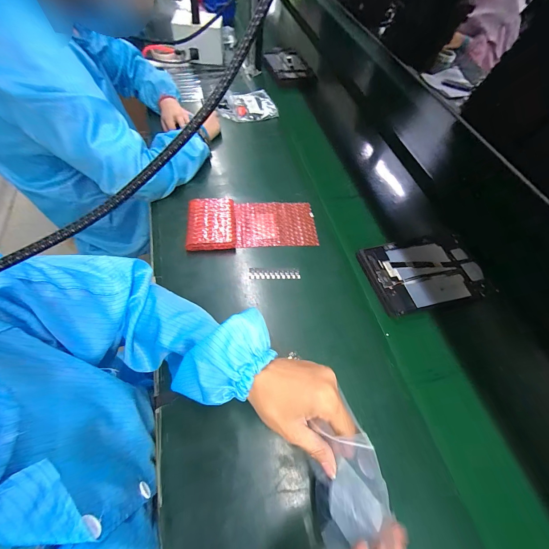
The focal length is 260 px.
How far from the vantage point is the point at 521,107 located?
27.37 inches

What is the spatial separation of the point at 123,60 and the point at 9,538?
897 mm

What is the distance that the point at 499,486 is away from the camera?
0.328 m

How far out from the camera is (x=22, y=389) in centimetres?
18.5

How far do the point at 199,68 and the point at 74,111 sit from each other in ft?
1.894

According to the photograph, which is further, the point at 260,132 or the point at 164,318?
the point at 260,132

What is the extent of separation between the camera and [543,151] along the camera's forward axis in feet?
2.174

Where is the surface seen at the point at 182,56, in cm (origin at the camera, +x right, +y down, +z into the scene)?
(-30.2, -71.6, 84.2)

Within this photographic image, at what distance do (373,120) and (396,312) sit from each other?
1.171 m

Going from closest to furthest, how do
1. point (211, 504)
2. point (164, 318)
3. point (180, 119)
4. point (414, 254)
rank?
point (164, 318) → point (211, 504) → point (414, 254) → point (180, 119)

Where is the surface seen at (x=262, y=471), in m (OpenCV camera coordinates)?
(-0.016, 0.269, 0.348)

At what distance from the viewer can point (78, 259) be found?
288 mm

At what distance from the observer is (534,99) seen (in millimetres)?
668

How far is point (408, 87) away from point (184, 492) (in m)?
1.438

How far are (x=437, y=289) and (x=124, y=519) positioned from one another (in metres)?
0.552

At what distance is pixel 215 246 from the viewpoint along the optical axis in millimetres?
499

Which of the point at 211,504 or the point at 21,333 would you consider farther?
the point at 211,504

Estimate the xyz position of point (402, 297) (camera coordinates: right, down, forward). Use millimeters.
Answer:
(238, 42, 474)

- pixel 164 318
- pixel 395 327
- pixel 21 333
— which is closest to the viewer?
pixel 21 333

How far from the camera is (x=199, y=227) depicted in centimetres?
51.0

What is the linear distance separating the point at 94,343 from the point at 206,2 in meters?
1.498

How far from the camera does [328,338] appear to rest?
1.549 feet

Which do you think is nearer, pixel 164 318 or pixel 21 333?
pixel 21 333
